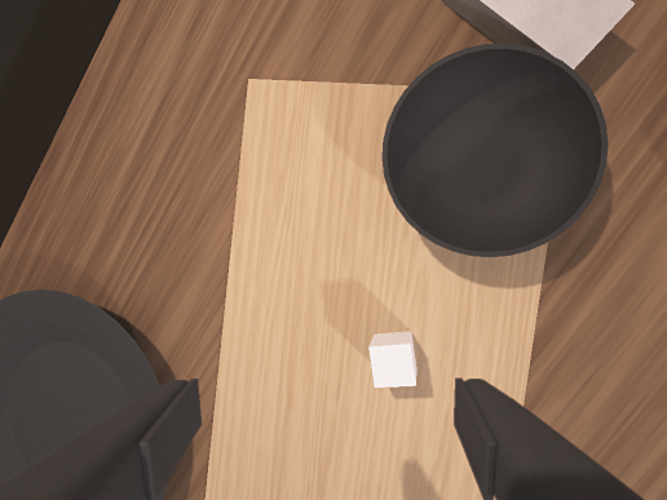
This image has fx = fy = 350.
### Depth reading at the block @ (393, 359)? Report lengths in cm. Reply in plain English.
22.3 centimetres from the camera.

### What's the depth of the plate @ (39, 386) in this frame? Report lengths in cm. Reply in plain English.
Somewhere near 32.7 centimetres.

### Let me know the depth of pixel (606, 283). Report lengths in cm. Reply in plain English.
I'd estimate 21.3 centimetres.

